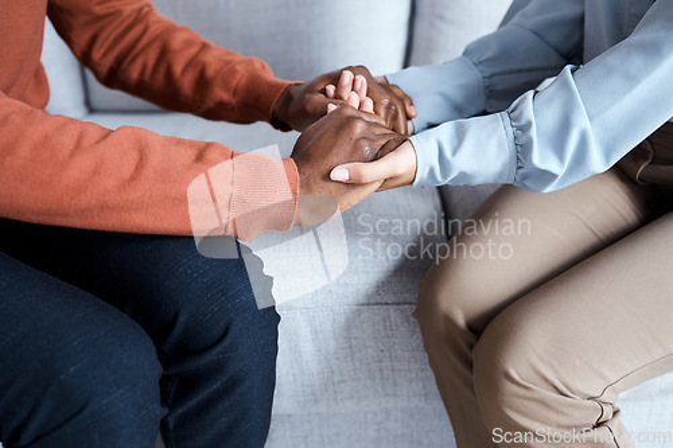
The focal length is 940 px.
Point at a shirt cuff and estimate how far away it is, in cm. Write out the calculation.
Position in the image: (466, 152)
Edge pixels: (417, 162), (514, 144)
Apparent size = √((514 - 417)² + (162 - 144)²) = 99 px
Actual size ≈ 11.0 cm
Distance = focal length · actual size / apparent size = 940 · 11.0 / 99 = 104.4 cm
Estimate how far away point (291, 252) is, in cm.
116.2
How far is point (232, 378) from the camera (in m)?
1.013
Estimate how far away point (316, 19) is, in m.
1.468
